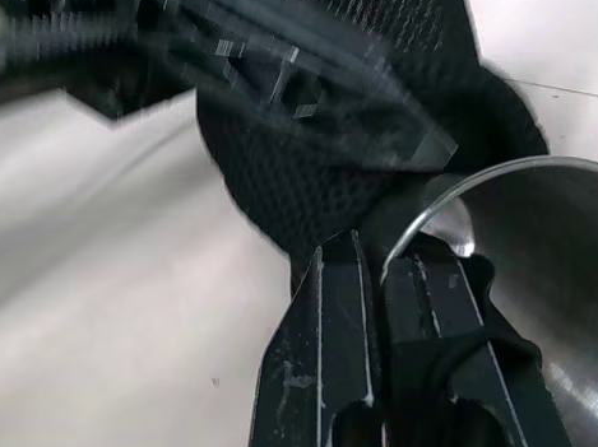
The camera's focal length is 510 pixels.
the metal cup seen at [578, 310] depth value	11 cm
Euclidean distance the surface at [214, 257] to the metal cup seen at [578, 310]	12 cm
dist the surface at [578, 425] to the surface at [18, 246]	22 cm
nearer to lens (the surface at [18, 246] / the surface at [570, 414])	the surface at [570, 414]
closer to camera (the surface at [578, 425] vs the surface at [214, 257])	the surface at [578, 425]
